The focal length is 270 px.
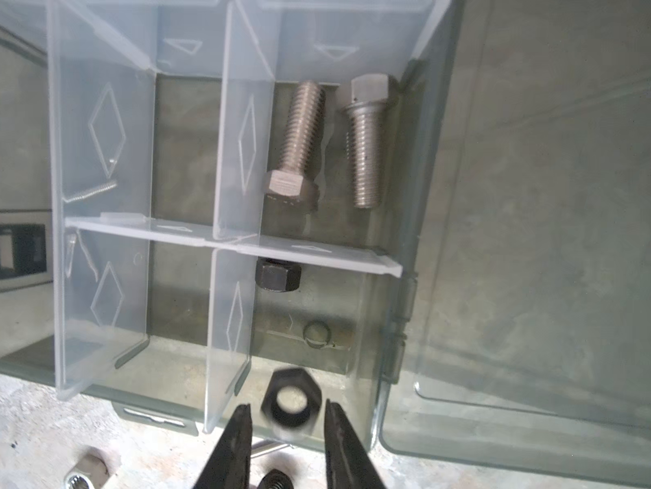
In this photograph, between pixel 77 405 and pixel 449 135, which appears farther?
pixel 77 405

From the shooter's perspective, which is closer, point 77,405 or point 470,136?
point 470,136

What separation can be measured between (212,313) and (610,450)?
0.213 m

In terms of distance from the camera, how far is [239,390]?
133mm

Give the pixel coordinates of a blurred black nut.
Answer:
(293,402)

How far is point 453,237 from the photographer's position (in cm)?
14.9

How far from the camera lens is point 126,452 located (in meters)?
0.167

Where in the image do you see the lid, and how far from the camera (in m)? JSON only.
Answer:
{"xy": [544, 212], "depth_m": 0.147}

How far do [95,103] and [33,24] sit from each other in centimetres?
5.1

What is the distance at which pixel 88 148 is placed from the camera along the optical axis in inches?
4.08

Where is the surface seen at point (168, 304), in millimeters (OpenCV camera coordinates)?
(-97, 34, 155)

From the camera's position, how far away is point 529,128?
0.144 m

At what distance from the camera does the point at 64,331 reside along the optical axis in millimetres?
98

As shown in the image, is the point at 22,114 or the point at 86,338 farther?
the point at 22,114

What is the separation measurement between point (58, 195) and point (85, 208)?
0.042 feet

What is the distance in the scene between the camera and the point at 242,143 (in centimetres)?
10.5

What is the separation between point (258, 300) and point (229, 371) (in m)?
0.040

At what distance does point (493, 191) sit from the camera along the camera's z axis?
5.77 inches

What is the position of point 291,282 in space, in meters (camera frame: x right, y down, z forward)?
(-0.018, 0.018, 0.133)
